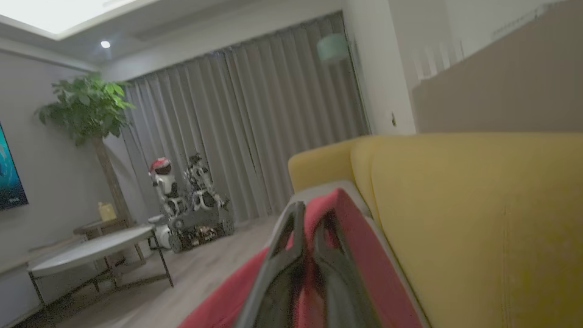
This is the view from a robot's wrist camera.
Which object lies further away from the lens, the surface at x=131, y=198 or the surface at x=447, y=295? -> That's the surface at x=131, y=198.
Work out how far the surface at x=210, y=25 is from the camera's viewpoint. -> 3.69 m, roughly.
the depth at the surface at x=211, y=101? -> That's 3.80 m.
6 m: is the surface at x=300, y=113 farther than that from the camera? -> nope
Camera-to-surface at x=109, y=188 range? -> 3.25 m from the camera.
Would the surface at x=247, y=49 be more than 2.4 m from the camera in this shot? -> yep
